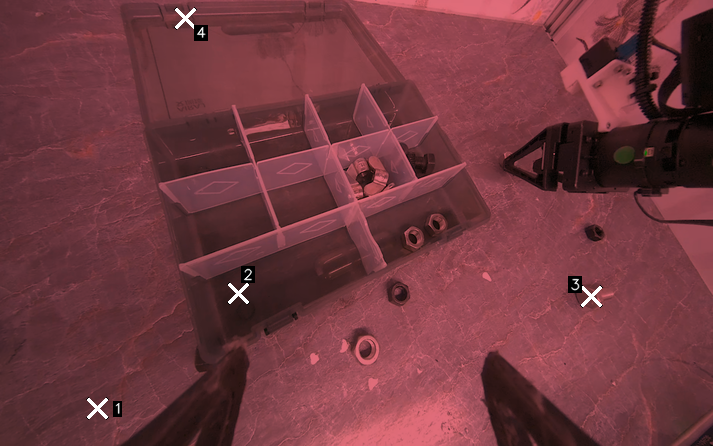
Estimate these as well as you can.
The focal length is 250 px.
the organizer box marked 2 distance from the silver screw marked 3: 41.7 centimetres
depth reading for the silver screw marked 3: 31.7 centimetres
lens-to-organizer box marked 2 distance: 23.1 centimetres
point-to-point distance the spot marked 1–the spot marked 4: 40.0 centimetres
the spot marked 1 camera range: 18.3 centimetres
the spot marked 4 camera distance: 32.1 centimetres
